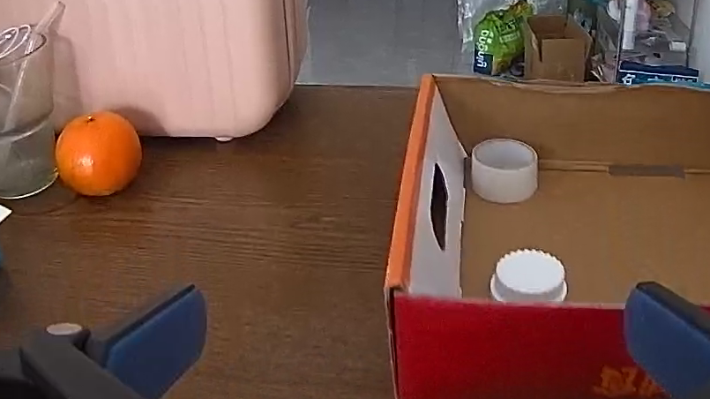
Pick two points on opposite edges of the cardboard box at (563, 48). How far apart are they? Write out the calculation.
Physical size ≈ 23.4 cm
Endpoints: (525, 47), (590, 50)
Apparent size = sqrt((590 - 525)^2 + (50 - 47)^2) = 65 px
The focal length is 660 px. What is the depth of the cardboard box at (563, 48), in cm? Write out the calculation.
Depth = focal length * physical size / apparent size = 660 * 23.4 / 65 = 237.6 cm
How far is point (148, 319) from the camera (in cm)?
11.0
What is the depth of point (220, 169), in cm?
47.5
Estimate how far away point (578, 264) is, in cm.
37.8
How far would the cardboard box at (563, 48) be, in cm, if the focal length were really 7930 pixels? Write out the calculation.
Depth = focal length * physical size / apparent size = 7930 * 23.4 / 65 = 2854.8 cm
